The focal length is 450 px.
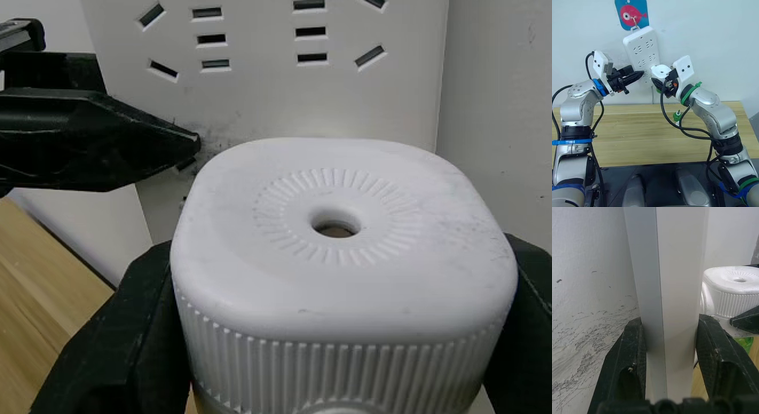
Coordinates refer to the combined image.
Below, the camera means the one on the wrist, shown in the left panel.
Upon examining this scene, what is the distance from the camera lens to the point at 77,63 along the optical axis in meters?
0.14

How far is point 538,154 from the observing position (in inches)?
5.90

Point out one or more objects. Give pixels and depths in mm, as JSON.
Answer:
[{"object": "heater", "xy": [341, 281], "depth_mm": 65}]

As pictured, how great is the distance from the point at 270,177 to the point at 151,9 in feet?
0.17

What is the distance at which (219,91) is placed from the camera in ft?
0.38

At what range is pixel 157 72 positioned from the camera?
11.5 cm

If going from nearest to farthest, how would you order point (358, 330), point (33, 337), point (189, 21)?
point (358, 330), point (189, 21), point (33, 337)

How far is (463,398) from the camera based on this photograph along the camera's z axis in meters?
0.07

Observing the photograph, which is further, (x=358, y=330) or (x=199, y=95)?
(x=199, y=95)

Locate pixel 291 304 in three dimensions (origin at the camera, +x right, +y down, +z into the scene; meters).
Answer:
(0.002, 0.013, 0.061)

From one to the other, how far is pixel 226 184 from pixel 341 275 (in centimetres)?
3.0

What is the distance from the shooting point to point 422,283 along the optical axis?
65 mm

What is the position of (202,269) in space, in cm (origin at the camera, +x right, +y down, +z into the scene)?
(-1.1, 0.9, 6.6)

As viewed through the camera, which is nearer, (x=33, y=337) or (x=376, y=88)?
(x=376, y=88)

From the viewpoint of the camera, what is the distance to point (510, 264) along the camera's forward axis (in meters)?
0.07

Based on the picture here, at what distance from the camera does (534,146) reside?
15.0 cm

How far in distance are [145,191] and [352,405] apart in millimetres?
92

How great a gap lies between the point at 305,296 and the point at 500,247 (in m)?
0.03
